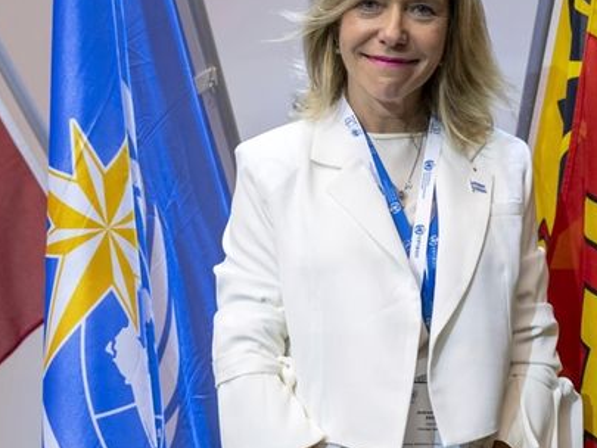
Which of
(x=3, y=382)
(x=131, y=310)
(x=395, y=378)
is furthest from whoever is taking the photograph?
(x=3, y=382)

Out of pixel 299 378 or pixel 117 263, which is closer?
pixel 299 378

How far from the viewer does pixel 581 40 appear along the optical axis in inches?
78.2

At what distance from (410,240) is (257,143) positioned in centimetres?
25

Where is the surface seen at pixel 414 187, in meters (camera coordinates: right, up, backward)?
(0.15, 0.05, -1.67)

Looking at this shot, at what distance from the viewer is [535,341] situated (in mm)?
1664

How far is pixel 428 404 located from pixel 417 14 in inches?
19.4

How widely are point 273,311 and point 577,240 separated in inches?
21.2

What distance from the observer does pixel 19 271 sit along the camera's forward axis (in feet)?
7.38

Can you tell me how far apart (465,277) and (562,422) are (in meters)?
0.29

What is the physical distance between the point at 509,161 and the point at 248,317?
402 millimetres

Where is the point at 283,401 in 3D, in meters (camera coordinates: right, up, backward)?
(-0.02, -0.22, -1.58)

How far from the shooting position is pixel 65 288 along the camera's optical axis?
191cm

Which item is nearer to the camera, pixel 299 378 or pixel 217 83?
pixel 299 378

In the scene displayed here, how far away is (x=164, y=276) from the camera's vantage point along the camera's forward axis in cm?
202

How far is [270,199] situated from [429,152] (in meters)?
0.22

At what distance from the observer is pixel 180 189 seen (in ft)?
6.72

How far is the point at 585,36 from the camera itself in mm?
1944

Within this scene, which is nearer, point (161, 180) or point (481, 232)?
point (481, 232)

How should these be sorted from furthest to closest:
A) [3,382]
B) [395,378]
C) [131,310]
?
[3,382] → [131,310] → [395,378]

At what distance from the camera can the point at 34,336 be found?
2.61 metres

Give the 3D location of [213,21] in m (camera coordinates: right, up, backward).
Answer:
(-0.16, 0.39, -2.45)

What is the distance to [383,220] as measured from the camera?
1590 mm
